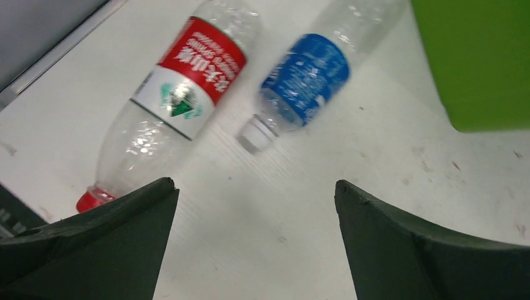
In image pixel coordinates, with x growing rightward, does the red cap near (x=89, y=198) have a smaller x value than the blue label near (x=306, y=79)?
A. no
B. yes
B. yes
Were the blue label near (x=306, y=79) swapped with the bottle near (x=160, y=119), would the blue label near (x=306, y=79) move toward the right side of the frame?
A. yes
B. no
B. no
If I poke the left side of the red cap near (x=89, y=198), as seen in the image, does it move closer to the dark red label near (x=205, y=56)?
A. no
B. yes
B. yes
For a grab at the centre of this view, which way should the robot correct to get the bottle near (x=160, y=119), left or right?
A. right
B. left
B. left
